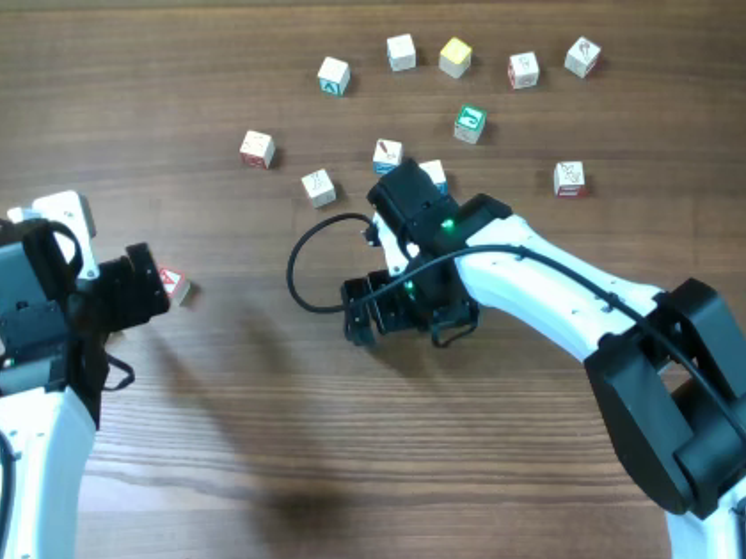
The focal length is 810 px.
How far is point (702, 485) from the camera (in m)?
0.502
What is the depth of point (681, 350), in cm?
53.8
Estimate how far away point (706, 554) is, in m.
0.591
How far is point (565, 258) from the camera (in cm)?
57.9
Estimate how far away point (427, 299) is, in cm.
77.4
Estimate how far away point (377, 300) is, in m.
0.808
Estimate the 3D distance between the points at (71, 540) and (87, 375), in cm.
12.5
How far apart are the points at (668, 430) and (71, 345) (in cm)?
41.1
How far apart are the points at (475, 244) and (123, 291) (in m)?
0.327
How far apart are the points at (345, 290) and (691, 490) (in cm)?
42.3
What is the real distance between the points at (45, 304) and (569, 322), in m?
0.381
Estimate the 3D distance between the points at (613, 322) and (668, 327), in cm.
3.8
